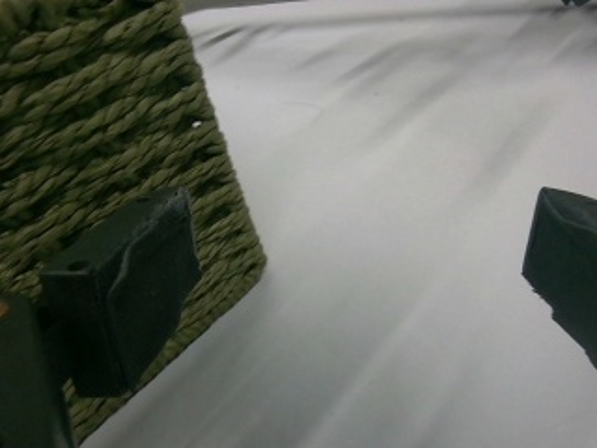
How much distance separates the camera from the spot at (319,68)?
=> 30.1 centimetres
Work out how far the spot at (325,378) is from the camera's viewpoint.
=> 13.9 centimetres
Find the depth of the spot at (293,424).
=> 13.0 centimetres
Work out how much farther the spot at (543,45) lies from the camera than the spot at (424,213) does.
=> 9.8 centimetres
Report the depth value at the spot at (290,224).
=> 19.2 centimetres
